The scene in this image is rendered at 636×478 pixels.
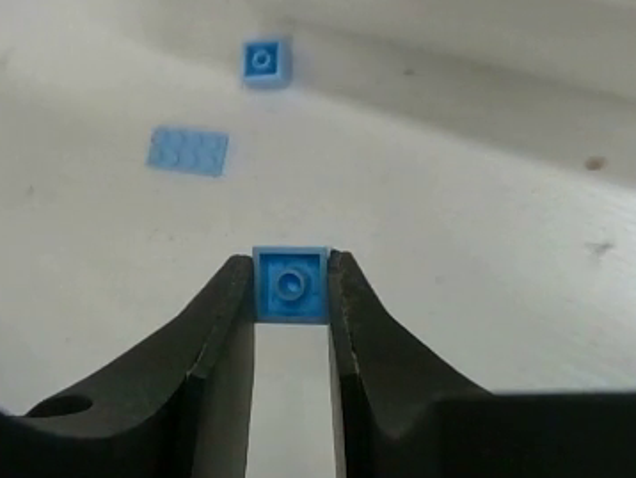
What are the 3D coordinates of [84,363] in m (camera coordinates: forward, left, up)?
(0.269, 0.088, -0.047)

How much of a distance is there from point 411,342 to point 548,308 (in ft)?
0.451

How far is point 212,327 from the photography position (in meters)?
0.102

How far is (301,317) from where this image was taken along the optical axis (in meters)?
0.144

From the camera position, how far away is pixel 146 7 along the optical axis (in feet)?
0.929

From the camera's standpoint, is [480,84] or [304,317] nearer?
[304,317]

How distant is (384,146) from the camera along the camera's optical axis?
9.58 inches

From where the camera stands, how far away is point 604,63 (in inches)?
7.42

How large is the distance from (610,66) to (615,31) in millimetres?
31

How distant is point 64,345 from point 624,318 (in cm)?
20.0

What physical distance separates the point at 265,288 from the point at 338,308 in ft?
0.127

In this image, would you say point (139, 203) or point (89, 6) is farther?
point (89, 6)

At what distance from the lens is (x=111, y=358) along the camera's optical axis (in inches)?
10.48

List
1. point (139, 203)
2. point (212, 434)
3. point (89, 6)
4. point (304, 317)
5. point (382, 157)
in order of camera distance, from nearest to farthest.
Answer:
point (212, 434) → point (304, 317) → point (382, 157) → point (139, 203) → point (89, 6)

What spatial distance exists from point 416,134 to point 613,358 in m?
0.094

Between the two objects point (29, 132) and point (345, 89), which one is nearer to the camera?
point (345, 89)

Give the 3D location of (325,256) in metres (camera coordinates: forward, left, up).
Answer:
(0.146, -0.002, -0.003)

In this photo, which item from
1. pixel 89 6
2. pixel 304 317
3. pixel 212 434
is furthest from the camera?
pixel 89 6

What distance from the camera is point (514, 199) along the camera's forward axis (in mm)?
228

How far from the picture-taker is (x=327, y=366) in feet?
0.786

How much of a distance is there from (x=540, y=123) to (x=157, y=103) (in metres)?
0.146

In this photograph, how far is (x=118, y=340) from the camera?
0.266 metres

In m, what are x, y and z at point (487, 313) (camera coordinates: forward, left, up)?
(0.226, -0.054, -0.023)
